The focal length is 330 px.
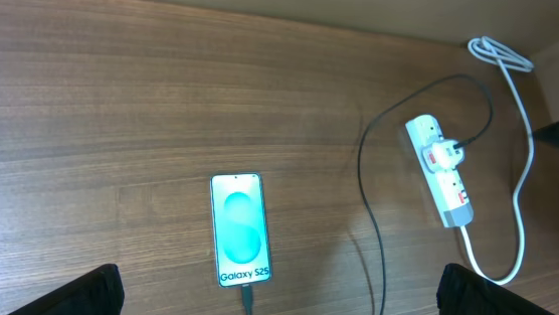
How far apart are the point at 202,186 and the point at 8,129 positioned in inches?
9.17

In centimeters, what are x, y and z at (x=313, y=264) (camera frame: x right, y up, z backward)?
(4.8, -15.3, -46.4)

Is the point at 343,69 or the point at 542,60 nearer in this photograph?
the point at 343,69

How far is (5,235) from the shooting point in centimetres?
35.0

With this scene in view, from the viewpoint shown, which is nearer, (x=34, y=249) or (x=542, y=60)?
(x=34, y=249)

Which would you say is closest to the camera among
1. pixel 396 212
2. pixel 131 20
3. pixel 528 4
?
pixel 131 20

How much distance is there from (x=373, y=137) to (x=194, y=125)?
306mm

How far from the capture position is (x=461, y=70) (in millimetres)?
722

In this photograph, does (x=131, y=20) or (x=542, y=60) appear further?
(x=542, y=60)

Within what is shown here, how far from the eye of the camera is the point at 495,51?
2.464 feet

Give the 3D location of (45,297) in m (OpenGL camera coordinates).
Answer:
(-0.051, -0.030, -0.070)

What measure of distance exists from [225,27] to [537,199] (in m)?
0.725

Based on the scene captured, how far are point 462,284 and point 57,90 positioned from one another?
0.481 meters

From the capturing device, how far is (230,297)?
0.411 metres

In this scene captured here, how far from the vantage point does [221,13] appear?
0.537 m

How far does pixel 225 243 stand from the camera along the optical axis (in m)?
0.423

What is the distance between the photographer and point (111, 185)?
40.2 centimetres

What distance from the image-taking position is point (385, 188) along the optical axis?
1.803 ft

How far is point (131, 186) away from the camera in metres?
0.410

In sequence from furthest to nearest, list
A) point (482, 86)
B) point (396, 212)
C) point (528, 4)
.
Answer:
point (482, 86)
point (528, 4)
point (396, 212)

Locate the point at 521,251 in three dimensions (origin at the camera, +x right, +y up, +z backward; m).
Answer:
(0.470, -0.182, -0.617)

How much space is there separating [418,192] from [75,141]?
534mm

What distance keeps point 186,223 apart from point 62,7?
0.339m
